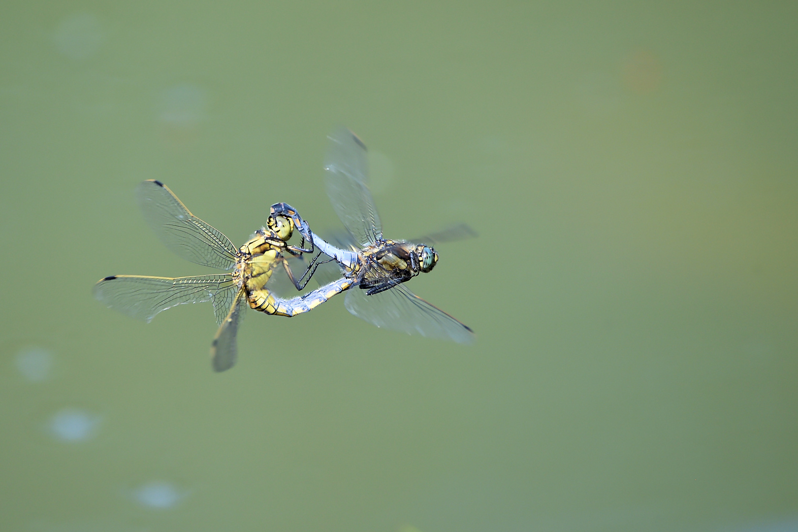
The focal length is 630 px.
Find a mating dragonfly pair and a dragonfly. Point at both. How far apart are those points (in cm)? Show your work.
Mating dragonfly pair: pixel (273, 253), depth ≈ 16.0 cm
Dragonfly: pixel (215, 256), depth ≈ 17.1 cm
Offset in the image plane ≈ 1.8 cm
Depth offset = 17.1 - 16.0 = 1.1 cm
Straight-line distance = sqrt(offset in the image plane^2 + depth offset^2) = sqrt(1.8^2 + 1.1^2) = 2.1 cm
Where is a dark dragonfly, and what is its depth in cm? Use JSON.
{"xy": [379, 252], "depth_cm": 18.0}
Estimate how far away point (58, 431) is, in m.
0.24
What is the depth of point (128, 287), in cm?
16.4
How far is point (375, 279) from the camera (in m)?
0.18
